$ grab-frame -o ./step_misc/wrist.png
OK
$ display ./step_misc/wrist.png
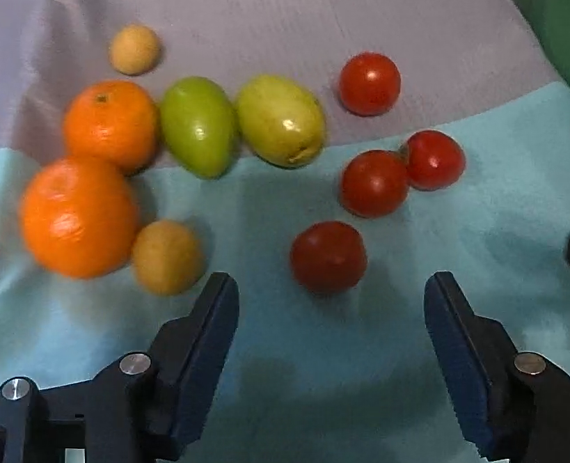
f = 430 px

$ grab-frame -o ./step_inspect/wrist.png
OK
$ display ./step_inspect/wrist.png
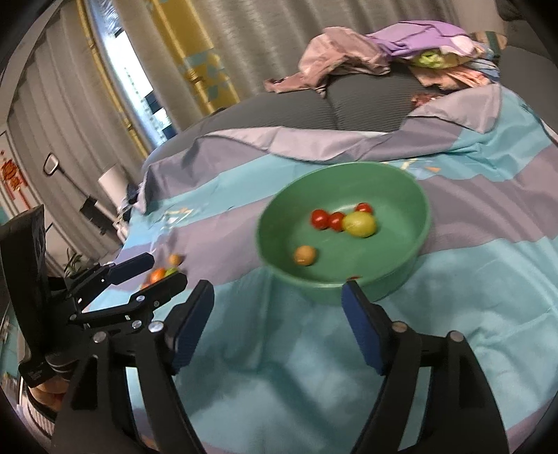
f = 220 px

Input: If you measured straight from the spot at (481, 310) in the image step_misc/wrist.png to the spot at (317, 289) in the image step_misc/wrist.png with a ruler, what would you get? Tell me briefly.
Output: 67 millimeters
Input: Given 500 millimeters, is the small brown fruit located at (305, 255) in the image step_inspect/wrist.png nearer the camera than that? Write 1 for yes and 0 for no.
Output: 1
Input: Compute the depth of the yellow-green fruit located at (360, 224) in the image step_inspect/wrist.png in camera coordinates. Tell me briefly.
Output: Looks like 267 millimeters.
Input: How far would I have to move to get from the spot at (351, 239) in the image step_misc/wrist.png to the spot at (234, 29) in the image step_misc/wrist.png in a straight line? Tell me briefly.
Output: About 149 millimeters, straight-line.
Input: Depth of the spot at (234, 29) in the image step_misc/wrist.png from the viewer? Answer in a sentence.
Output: It's roughly 226 millimeters from the lens.
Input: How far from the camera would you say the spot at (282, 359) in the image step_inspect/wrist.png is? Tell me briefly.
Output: Roughly 196 millimeters.
